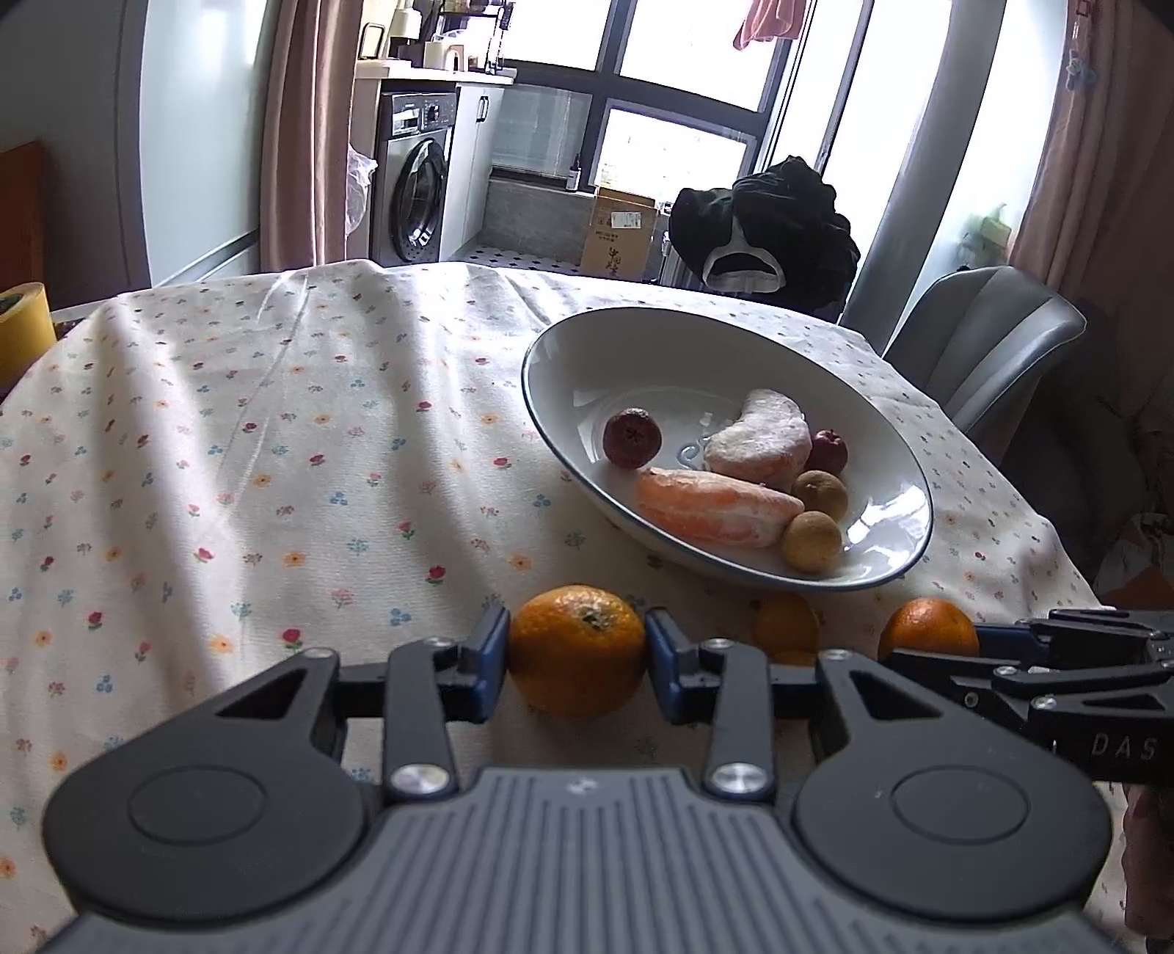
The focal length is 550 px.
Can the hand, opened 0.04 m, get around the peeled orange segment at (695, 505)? yes
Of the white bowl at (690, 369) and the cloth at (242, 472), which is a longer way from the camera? the white bowl
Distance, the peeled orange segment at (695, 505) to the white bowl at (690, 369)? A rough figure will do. They're about 13 cm apart.
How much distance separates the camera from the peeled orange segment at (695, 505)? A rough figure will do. Estimated at 21 cm.
